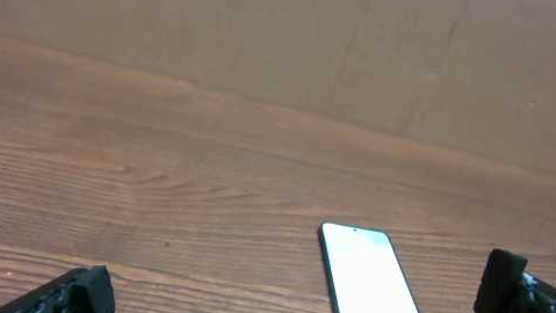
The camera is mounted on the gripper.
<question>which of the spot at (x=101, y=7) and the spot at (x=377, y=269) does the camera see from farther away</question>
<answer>The spot at (x=101, y=7), it's more distant.</answer>
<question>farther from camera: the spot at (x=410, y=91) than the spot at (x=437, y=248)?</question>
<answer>yep</answer>
